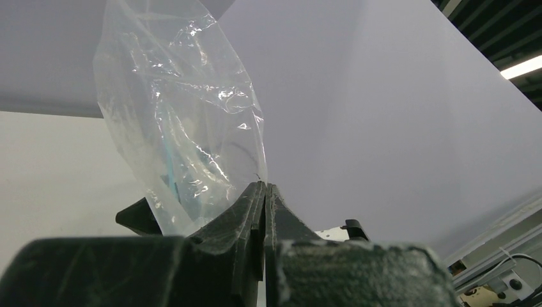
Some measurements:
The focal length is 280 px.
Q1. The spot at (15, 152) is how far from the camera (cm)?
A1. 56.6 centimeters

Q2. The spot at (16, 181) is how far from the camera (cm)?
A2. 52.6 centimeters

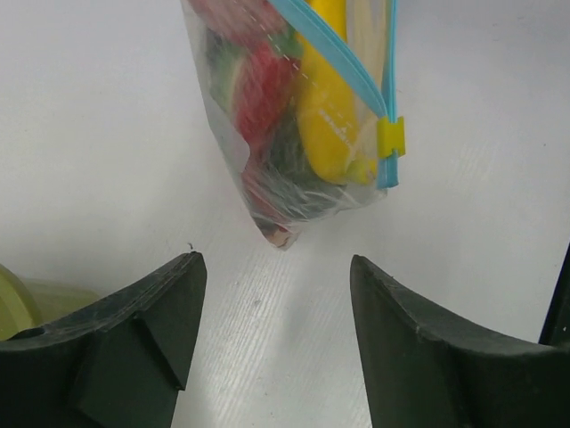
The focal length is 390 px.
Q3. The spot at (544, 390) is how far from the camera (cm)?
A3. 4.0 centimeters

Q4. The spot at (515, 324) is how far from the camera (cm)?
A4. 34.5 centimeters

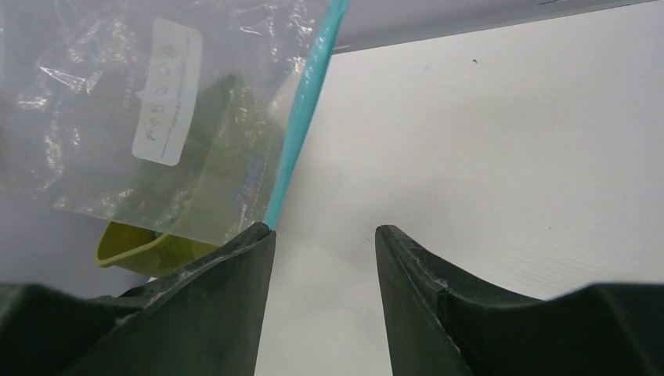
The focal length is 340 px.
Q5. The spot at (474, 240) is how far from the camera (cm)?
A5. 36.8 centimeters

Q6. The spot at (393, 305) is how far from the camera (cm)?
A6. 11.2 centimeters

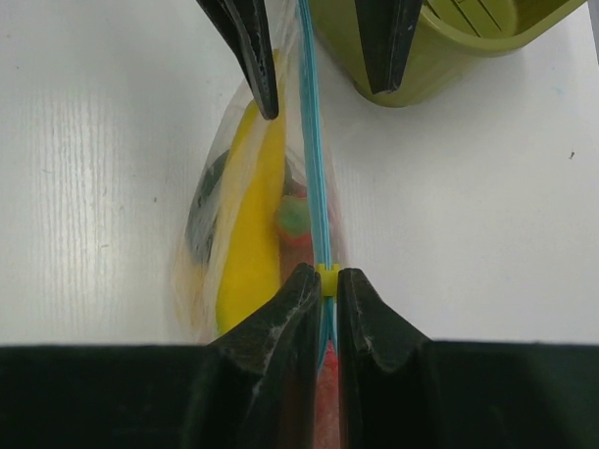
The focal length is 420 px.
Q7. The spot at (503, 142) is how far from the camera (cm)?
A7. 47.0 centimeters

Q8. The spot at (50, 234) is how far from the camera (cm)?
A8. 36.5 centimeters

